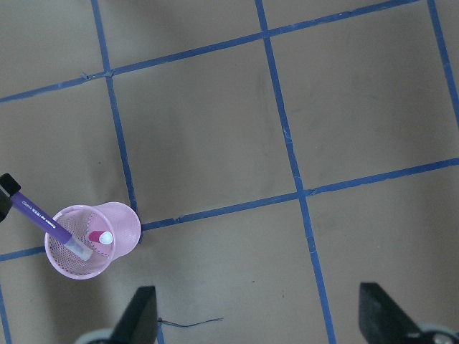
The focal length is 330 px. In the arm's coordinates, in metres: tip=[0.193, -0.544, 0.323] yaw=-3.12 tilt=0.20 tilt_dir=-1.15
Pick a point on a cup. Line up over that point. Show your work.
Cup: at (117, 214)
Where the gripper would land: (258, 227)
Gap right in the picture ≈ -0.186 m
Gap up in the picture ≈ 0.026 m
Picture right, in the arm's axes = (cos(yaw), sin(yaw)) = (cos(-3.12), sin(-3.12)) = (-1.000, -0.022)
Picture up, in the arm's axes = (-sin(yaw), cos(yaw)) = (0.022, -1.000)
Move = gap right × picture right + gap up × picture up = -0.186 × (-1.000, -0.022) + 0.026 × (0.022, -1.000) = (0.187, -0.022) m
New position = tip + move = (0.193, -0.544) + (0.187, -0.022) = (0.380, -0.566) m
Distance to move = √(0.187² + (-0.022)²) = 0.188 m
Already lined up (within 0.02 m)? 0.188 ≥ 0.02, so no
